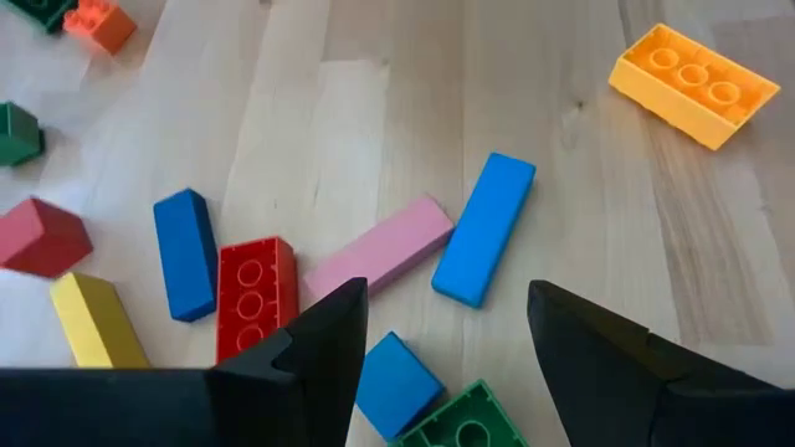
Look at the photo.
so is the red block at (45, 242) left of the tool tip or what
yes
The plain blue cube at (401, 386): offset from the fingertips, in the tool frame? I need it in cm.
1.0 centimetres left, then 5.6 centimetres down, then 2.9 centimetres forward
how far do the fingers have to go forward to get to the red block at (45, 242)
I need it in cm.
10.3 centimetres
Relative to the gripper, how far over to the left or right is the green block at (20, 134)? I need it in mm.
260 millimetres left
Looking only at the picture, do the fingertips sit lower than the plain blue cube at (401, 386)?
no
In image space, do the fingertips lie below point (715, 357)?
no
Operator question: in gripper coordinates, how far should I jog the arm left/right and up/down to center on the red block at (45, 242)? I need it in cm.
20.4 centimetres left, then 2.6 centimetres down
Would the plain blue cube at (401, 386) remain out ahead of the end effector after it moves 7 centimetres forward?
no
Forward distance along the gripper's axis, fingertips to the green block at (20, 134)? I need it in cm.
16.9 centimetres
